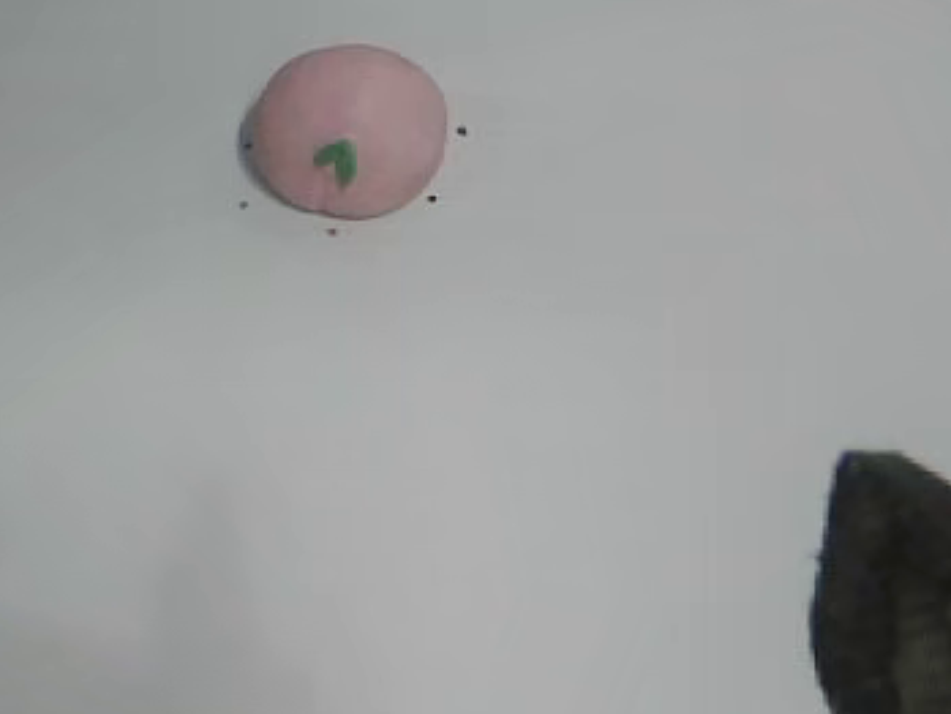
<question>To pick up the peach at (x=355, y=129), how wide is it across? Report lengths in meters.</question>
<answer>~0.067 m</answer>
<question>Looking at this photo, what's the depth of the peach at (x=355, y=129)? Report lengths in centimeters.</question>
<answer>~46.1 cm</answer>
